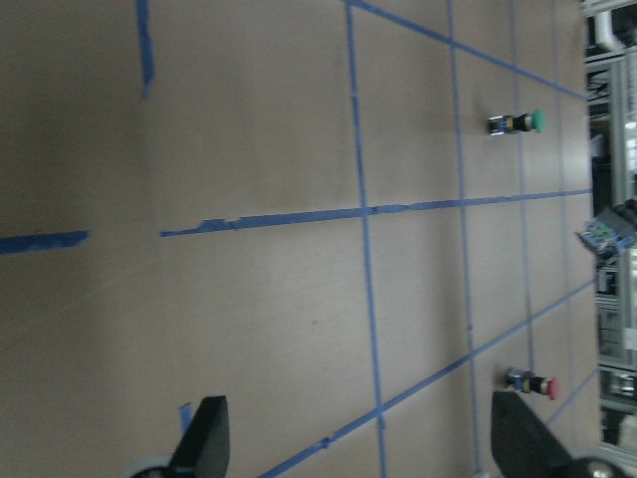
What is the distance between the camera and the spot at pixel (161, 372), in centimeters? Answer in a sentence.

The scene depth at the spot at pixel (161, 372) is 36.2 cm.

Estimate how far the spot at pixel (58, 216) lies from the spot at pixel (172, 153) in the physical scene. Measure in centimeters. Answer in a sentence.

Measured in 3D, the distance from the spot at pixel (172, 153) to the spot at pixel (58, 216) is 9.7 cm.

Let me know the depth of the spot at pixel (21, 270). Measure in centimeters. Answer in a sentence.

The spot at pixel (21, 270) appears at a camera distance of 29.2 cm.

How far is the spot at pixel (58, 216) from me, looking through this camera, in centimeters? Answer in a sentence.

The camera is separated from the spot at pixel (58, 216) by 30.7 cm.

